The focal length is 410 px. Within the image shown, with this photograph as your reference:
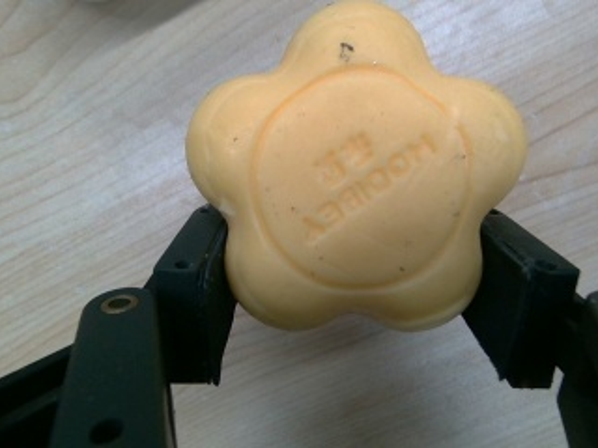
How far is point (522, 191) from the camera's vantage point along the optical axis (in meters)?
0.126

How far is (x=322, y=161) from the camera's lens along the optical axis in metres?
0.063

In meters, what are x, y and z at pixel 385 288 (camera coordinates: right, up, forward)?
(0.015, -0.011, 0.068)

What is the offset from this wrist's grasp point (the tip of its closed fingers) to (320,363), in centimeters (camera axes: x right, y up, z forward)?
(-0.4, -4.4, 2.2)

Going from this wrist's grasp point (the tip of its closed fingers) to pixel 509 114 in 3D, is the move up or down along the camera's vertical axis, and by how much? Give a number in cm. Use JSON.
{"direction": "up", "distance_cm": 2.1}

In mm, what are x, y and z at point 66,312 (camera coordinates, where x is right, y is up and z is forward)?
(-81, -31, 141)

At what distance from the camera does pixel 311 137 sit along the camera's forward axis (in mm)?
63

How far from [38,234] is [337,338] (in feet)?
0.358

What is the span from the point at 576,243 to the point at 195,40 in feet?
0.454

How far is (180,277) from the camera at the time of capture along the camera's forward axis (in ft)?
0.229

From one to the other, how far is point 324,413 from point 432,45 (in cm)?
12.5

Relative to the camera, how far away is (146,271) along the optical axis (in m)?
0.138

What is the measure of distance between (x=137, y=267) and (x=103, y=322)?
7.7 centimetres

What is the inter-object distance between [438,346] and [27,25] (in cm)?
17.4

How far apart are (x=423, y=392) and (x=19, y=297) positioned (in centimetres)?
14.3

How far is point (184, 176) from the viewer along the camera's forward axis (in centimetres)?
13.5

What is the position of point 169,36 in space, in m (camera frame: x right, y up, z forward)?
(-0.043, 0.062, 0.134)

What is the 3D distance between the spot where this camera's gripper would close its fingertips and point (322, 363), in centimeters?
4.9

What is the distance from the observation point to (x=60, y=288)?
141 mm

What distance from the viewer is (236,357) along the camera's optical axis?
13.6 centimetres

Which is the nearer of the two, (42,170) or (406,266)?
(406,266)

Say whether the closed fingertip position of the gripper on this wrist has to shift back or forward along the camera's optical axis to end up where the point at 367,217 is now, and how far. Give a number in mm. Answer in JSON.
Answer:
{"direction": "back", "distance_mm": 45}

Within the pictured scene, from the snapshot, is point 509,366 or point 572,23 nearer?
point 509,366

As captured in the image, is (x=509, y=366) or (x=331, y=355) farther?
(x=331, y=355)

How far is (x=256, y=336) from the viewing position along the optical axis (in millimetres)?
135
